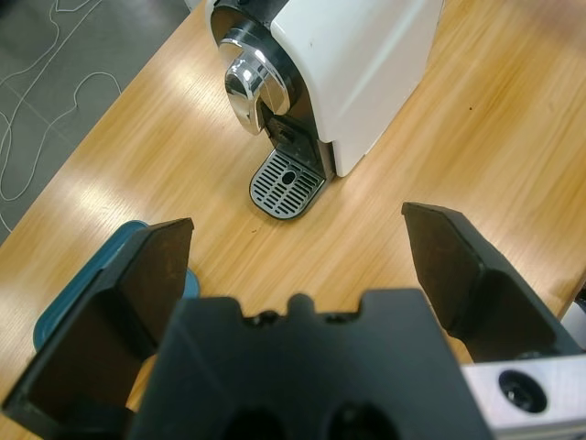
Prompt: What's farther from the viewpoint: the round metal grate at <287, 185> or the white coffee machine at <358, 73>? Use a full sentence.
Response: Between the round metal grate at <287, 185> and the white coffee machine at <358, 73>, the more distant from the lens is the round metal grate.

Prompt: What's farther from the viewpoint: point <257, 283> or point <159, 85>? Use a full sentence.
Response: Between point <257, 283> and point <159, 85>, the more distant from the lens is point <159, 85>.

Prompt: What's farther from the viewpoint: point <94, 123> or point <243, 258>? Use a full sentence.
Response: Between point <94, 123> and point <243, 258>, the more distant from the lens is point <94, 123>.

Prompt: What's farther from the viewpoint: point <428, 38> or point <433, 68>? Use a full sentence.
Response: Between point <428, 38> and point <433, 68>, the more distant from the lens is point <433, 68>.

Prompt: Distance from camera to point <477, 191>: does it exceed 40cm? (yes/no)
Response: No

